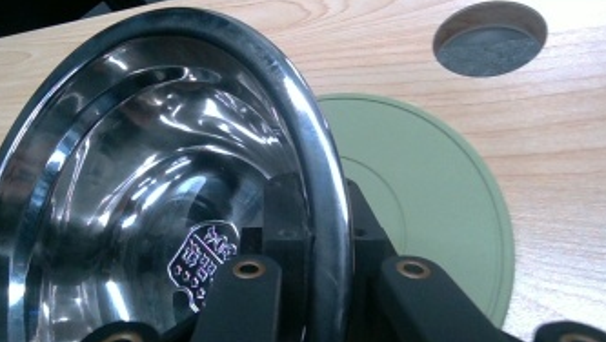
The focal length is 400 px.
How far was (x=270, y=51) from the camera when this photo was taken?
9.5 cm

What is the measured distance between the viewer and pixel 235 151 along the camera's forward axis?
16.1 cm

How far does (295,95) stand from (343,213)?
2.9 cm

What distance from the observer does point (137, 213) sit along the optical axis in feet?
0.566

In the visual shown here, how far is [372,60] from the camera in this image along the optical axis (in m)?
0.223

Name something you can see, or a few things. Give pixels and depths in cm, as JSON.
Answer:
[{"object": "flat green mat", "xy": [424, 211], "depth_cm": 16.8}]

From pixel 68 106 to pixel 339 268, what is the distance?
0.139 metres

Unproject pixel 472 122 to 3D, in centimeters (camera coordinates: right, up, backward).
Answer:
(7.6, 2.2, -18.5)

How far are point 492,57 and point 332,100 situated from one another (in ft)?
0.281

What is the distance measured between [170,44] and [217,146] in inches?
1.98

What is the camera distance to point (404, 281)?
0.070 meters

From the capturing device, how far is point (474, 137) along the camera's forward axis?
182 millimetres

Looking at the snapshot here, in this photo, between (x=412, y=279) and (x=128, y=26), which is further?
(x=128, y=26)

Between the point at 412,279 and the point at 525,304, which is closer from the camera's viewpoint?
the point at 412,279

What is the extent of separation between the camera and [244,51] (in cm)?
9.7

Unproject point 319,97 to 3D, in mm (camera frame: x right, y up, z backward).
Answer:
(8, 40, -217)

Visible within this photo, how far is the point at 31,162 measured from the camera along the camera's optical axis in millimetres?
157

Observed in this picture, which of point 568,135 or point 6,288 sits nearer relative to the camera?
point 6,288
